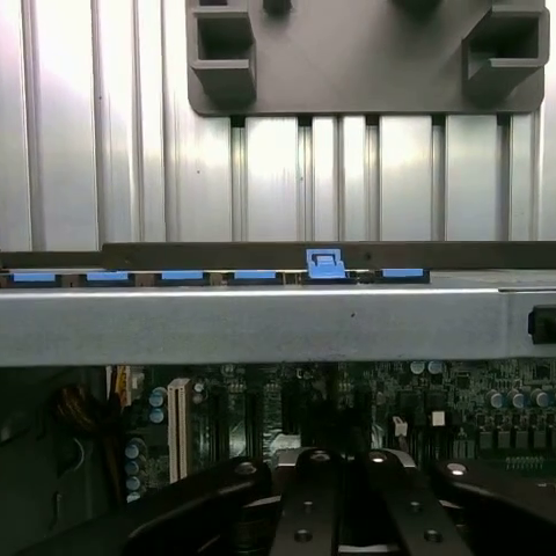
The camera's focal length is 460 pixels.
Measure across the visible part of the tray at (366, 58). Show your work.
Physical span ≈ 18.1 cm
Opposite edges: (188, 58), (548, 58)
Apparent span = 548 - 188 = 360 px
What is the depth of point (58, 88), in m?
0.265
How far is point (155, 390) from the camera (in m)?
0.252
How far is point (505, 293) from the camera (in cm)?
10.6
